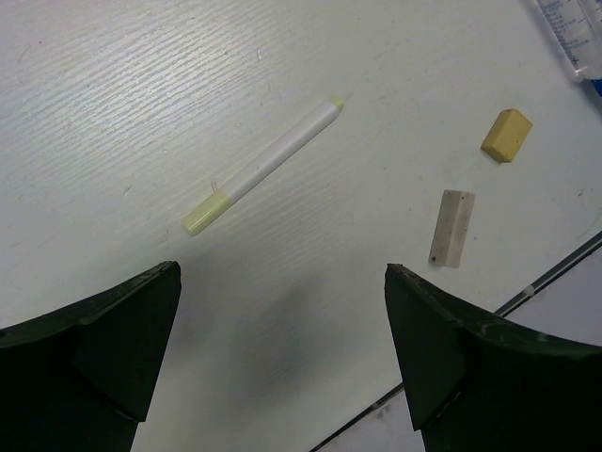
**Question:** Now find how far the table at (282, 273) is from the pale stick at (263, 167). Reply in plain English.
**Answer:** Straight line: 7.0 cm.

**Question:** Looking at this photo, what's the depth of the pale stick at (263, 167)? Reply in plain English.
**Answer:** 22.8 cm, roughly.

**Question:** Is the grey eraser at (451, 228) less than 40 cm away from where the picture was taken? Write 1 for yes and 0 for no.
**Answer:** 1

